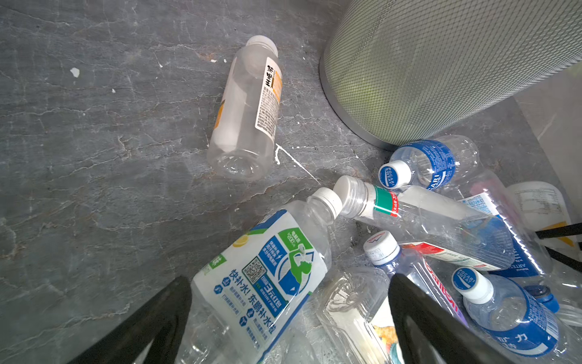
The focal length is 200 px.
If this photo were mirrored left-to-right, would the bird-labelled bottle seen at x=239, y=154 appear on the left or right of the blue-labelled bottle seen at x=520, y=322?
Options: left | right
right

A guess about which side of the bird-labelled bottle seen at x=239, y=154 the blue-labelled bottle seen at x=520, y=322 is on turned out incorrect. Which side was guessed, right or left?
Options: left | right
left

